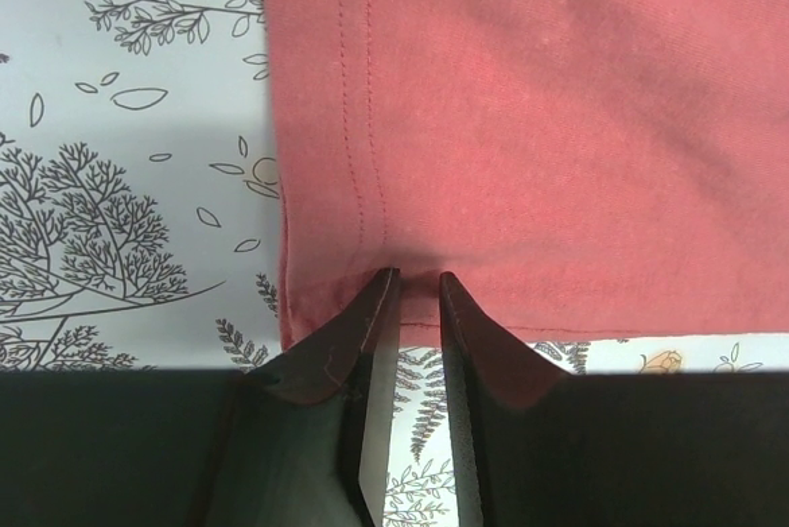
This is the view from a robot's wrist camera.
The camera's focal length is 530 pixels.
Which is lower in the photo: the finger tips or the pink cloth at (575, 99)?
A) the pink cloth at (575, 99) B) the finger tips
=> B
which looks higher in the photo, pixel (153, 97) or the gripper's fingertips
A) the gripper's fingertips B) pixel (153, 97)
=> B
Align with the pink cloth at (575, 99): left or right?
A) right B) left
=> A
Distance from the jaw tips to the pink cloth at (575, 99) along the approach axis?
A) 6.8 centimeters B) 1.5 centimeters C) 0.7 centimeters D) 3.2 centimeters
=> D
